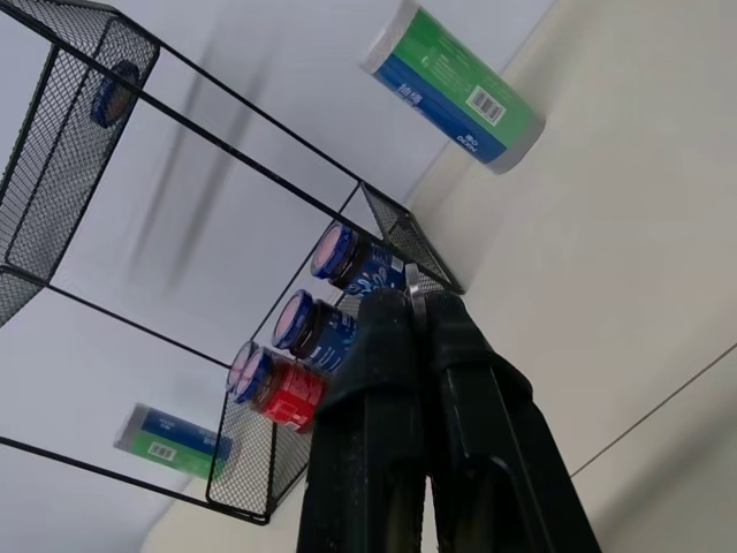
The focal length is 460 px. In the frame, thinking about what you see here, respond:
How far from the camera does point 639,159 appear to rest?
254mm

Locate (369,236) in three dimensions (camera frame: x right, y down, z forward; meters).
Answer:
(0.004, -0.027, 0.307)

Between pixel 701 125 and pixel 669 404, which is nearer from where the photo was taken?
pixel 669 404

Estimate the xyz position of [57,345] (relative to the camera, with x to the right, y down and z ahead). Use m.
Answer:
(-0.406, 0.089, 0.595)

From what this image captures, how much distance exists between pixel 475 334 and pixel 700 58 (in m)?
0.279

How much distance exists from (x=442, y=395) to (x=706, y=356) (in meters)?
0.163

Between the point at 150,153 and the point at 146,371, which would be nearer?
the point at 150,153

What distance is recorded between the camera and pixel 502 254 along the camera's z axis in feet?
1.051

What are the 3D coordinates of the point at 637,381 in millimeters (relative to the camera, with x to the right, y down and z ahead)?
(116, 44, 192)

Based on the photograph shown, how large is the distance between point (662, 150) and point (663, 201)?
0.118 feet

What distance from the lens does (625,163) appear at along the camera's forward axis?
0.858 feet

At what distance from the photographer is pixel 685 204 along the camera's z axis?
214 mm

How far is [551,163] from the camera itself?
12.76 inches

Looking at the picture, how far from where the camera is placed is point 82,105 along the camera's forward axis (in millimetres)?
337

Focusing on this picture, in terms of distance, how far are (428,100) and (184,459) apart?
1.638 ft

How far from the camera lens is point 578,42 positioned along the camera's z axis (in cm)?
37.6

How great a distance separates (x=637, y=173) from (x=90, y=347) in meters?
0.643

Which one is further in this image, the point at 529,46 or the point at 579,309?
the point at 529,46

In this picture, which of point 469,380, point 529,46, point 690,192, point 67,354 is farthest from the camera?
point 67,354

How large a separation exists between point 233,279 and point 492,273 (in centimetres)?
34.8

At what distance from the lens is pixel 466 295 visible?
33.1 centimetres

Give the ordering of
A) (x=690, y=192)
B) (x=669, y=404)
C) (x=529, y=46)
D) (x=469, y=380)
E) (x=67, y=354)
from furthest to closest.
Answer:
(x=67, y=354) > (x=529, y=46) > (x=690, y=192) > (x=669, y=404) > (x=469, y=380)

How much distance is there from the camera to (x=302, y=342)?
1.281ft
